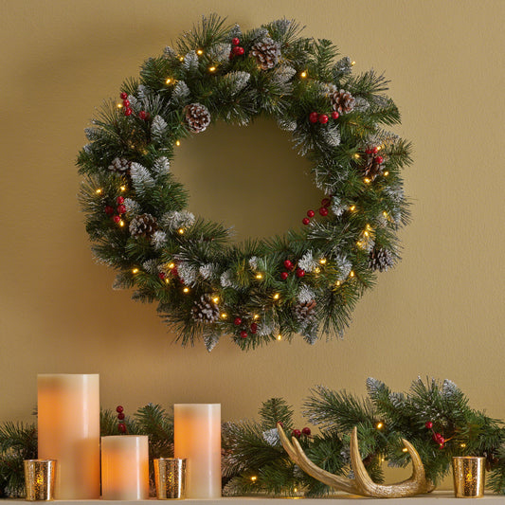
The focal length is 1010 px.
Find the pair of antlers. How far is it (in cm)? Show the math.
Pixel: (360, 471)
Endpoints: (282, 446), (434, 488)
Size in the image = √((434 − 282)² + (488 − 446)²) = 158 px
True size ≈ 27.2 cm
Distance from the camera = focal length × true size ÷ size in the image = 1010 × 27.2 ÷ 158 = 173.9 cm
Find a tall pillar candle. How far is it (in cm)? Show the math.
Pixel: (70, 432)
Endpoints: (63, 373), (79, 498)
Size in the image = √((79 − 63)² + (498 − 373)²) = 126 px
True size ≈ 22.3 cm
Distance from the camera = focal length × true size ÷ size in the image = 1010 × 22.3 ÷ 126 = 178.8 cm
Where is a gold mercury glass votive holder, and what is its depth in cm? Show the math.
Pixel: (170, 477)
Endpoints: (169, 458), (171, 498)
Size in the image = √((171 − 169)² + (498 − 458)²) = 40 px
True size ≈ 7.0 cm
Distance from the camera = focal length × true size ÷ size in the image = 1010 × 7.0 ÷ 40 = 176.8 cm
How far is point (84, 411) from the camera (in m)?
1.805
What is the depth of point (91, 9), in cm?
208.9
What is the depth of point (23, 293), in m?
2.044
